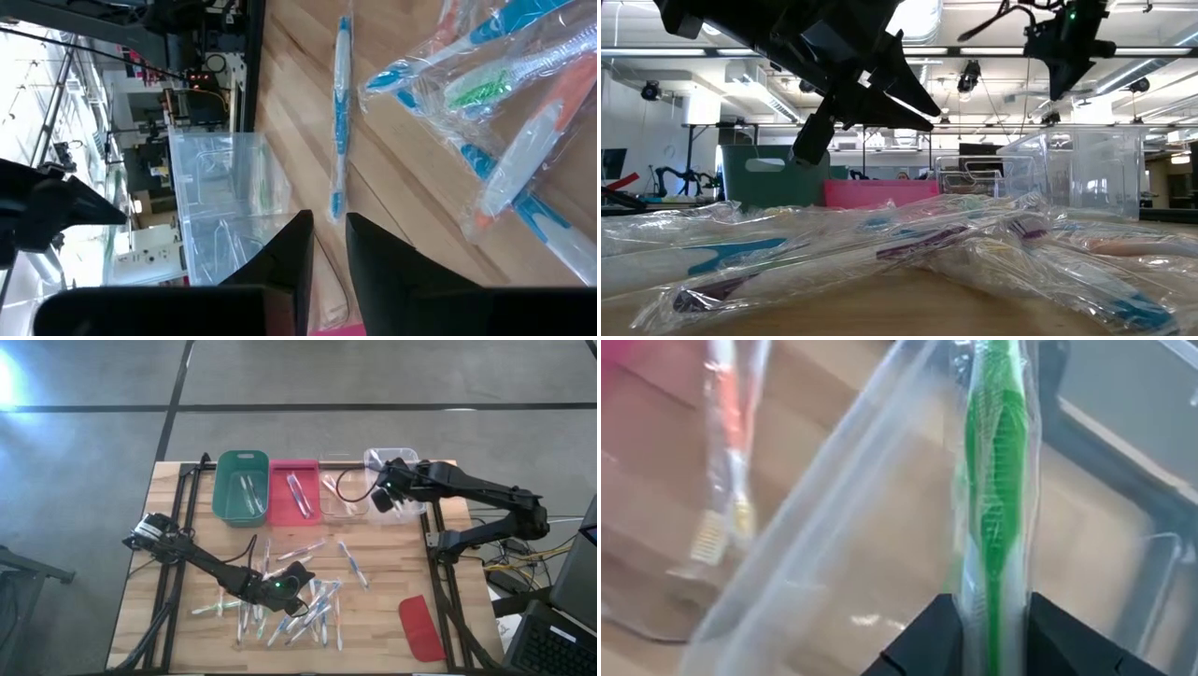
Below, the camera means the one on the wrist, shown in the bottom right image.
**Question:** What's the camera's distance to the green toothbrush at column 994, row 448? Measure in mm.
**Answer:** Somewhere near 103 mm.

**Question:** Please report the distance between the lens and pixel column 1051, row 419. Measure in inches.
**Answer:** Estimated at 14.7 in.

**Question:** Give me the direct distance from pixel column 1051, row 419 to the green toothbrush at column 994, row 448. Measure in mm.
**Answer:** They're about 294 mm apart.

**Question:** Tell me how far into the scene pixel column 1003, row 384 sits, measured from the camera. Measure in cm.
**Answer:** Its depth is about 10.7 cm.

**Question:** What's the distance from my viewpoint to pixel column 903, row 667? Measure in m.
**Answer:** I'd say 0.070 m.

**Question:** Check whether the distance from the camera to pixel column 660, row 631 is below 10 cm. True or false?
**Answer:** False

